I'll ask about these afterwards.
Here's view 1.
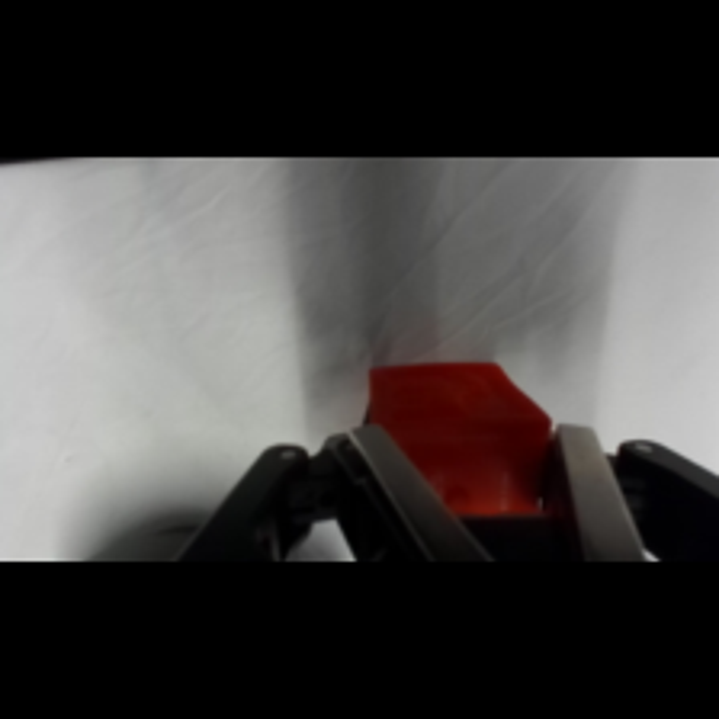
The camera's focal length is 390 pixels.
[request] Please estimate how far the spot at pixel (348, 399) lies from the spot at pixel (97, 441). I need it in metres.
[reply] Around 0.132 m.
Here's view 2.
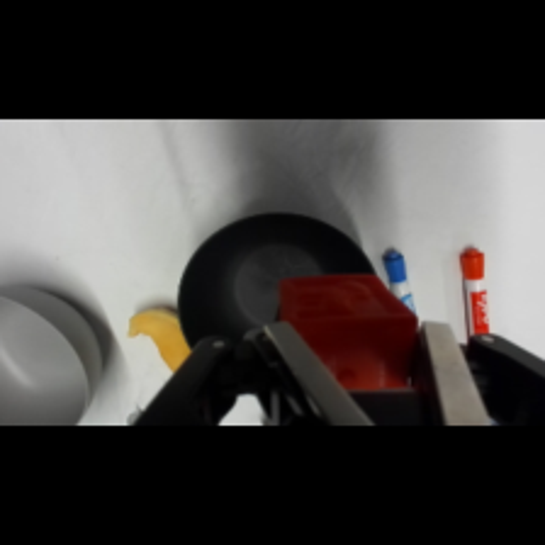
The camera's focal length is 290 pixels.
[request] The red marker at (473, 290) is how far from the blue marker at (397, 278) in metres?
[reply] 0.075 m or so.
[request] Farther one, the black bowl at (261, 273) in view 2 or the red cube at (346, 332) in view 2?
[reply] the black bowl
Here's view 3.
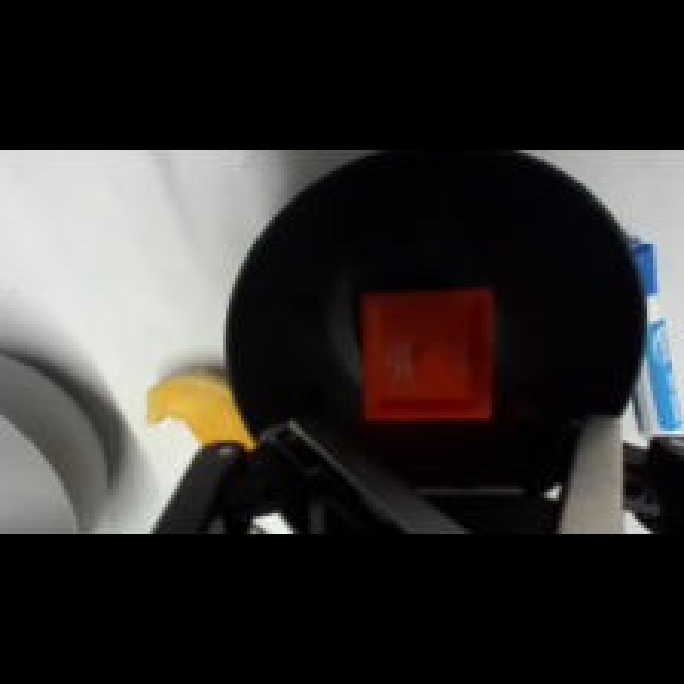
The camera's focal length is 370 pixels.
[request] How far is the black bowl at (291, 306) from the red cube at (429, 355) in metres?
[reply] ~0.070 m
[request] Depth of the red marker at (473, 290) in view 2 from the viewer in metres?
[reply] I'd say 0.284 m.
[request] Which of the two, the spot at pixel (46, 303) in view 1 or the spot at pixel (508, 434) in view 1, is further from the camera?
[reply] The spot at pixel (46, 303) in view 1 is farther.
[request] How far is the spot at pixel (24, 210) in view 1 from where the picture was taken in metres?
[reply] Depth: 0.173 m.
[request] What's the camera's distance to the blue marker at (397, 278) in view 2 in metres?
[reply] Looks like 0.281 m.
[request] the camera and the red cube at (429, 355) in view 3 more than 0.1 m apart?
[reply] Yes.
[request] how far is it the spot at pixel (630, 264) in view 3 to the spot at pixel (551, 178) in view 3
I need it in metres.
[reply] Somewhere around 0.045 m.
